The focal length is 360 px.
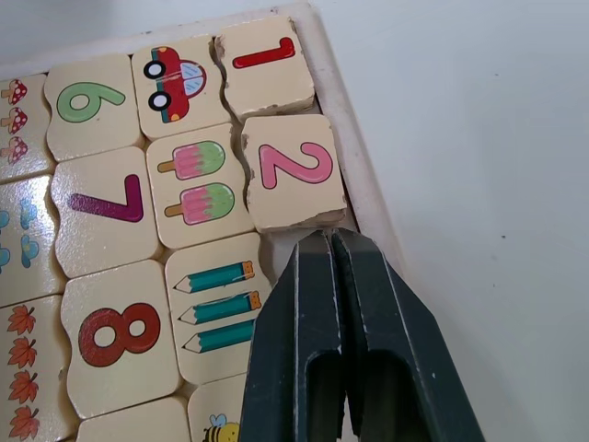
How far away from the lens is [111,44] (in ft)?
0.41

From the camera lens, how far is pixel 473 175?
0.11 metres

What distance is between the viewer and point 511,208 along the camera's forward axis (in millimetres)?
110

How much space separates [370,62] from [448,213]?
0.193ft

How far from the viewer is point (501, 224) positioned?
0.11 meters

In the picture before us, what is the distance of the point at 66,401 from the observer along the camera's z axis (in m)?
0.09

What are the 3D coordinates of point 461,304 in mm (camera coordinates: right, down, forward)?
(47, 24, 102)

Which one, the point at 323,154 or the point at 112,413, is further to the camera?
the point at 323,154

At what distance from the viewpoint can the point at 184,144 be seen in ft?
0.36

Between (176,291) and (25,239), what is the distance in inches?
1.86

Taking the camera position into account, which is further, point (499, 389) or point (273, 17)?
point (273, 17)

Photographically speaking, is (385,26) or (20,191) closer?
(20,191)

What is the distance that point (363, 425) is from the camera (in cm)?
6.5

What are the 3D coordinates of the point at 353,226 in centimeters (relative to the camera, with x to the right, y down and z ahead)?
(1.8, 0.2, 10.7)

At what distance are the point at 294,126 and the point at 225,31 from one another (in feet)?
0.15

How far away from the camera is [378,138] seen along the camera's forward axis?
0.12 meters

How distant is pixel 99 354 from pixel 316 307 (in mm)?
64

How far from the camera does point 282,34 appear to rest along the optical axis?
0.12m

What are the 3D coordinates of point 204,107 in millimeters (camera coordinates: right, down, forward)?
(-29, -36, 115)

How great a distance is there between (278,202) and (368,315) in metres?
0.05

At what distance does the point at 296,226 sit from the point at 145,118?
0.06 metres
